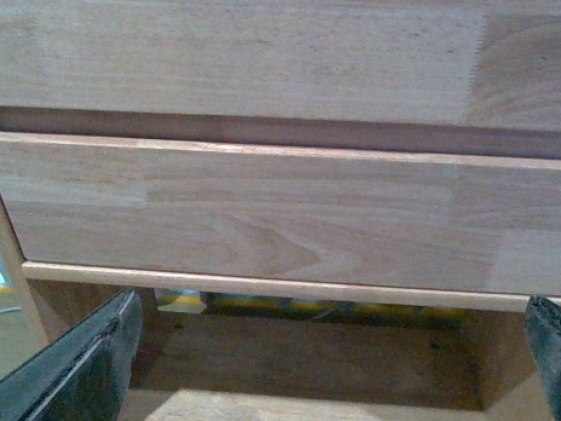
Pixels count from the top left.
- farther from lens, the spot at (327, 39) or the spot at (507, 237): the spot at (507, 237)
- distance the spot at (334, 408) to the spot at (59, 313): 415mm
- the spot at (385, 51) range from camera: 331mm
- the spot at (197, 157) depth value: 390mm
- line length the spot at (385, 51) to the spot at (197, 157): 165mm
- the spot at (59, 313) vs the spot at (334, 408) nearer camera: the spot at (59, 313)
- depth at the spot at (485, 52): 325mm
